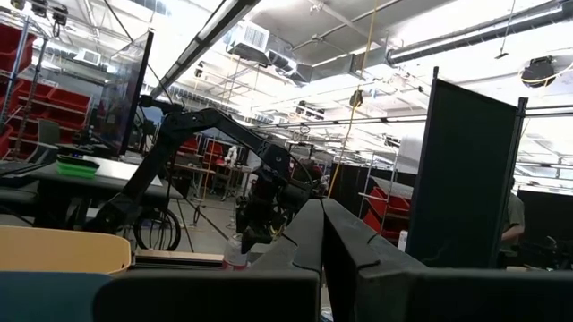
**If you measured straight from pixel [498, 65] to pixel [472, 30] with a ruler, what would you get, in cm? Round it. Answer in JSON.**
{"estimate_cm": 86}

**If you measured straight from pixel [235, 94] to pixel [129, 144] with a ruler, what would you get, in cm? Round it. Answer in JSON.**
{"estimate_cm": 431}

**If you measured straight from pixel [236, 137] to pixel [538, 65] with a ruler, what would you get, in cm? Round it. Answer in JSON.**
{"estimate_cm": 338}

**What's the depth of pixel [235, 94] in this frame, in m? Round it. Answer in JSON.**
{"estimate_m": 5.11}

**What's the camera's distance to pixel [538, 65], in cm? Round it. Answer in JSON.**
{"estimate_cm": 277}

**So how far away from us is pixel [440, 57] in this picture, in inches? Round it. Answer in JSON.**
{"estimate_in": 126}

